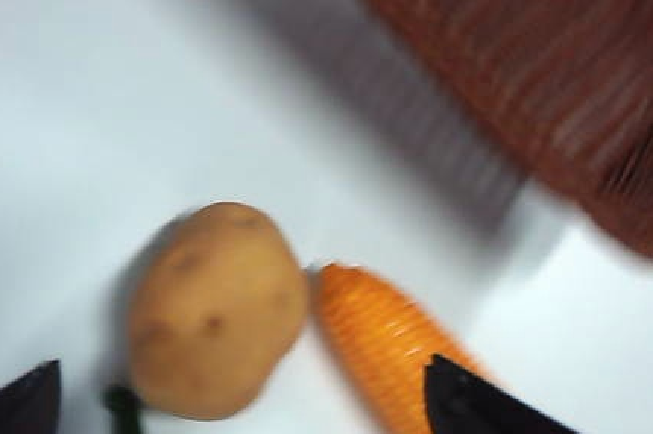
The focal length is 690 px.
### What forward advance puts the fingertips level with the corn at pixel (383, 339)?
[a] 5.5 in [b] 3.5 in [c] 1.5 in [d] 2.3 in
a

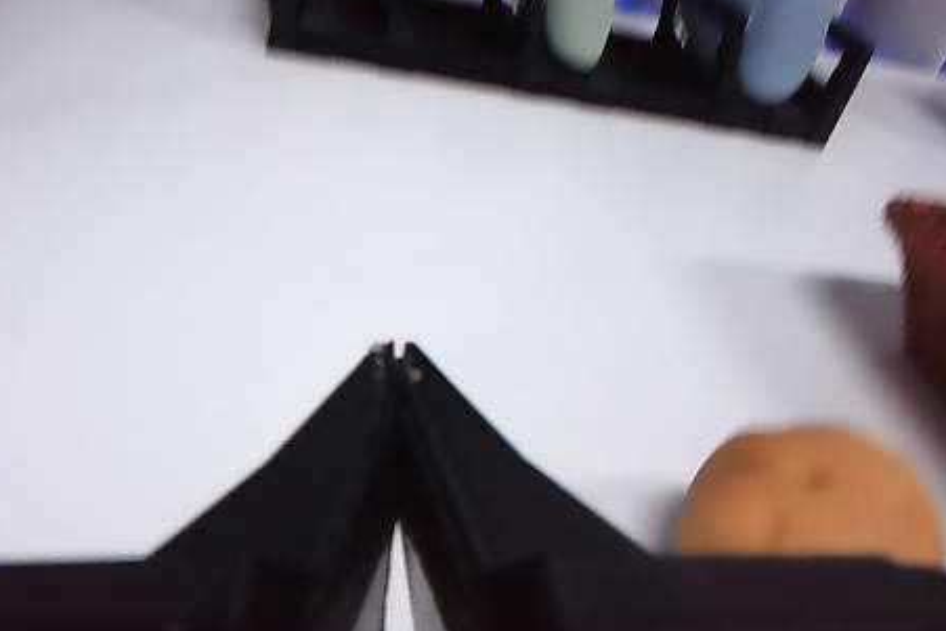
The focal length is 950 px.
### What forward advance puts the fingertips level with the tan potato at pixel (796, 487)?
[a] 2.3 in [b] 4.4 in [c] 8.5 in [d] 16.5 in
b

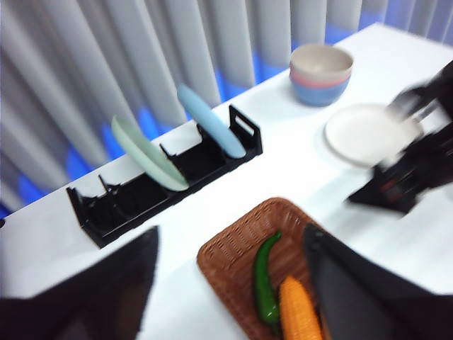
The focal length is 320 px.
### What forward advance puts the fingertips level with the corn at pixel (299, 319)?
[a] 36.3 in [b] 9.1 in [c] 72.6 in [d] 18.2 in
b

